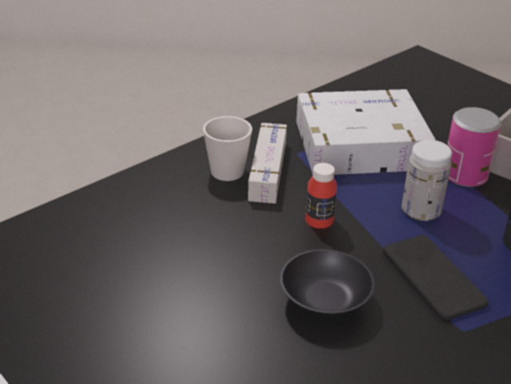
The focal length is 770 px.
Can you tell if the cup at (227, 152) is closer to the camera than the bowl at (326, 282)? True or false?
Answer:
False.
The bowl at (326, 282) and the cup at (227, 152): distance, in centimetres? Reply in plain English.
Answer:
28.1 cm
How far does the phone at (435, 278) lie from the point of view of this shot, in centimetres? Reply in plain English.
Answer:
Around 105.0 cm.
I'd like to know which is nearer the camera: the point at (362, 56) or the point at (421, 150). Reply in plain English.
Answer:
The point at (421, 150), it seems.
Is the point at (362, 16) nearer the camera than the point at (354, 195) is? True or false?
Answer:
False.
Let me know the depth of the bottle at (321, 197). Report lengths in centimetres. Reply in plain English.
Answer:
Its depth is about 111.4 cm.
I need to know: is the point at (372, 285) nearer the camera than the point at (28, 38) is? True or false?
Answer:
True.
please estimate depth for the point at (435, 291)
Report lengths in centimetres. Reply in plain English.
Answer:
The camera is 102.8 cm from the point at (435, 291).
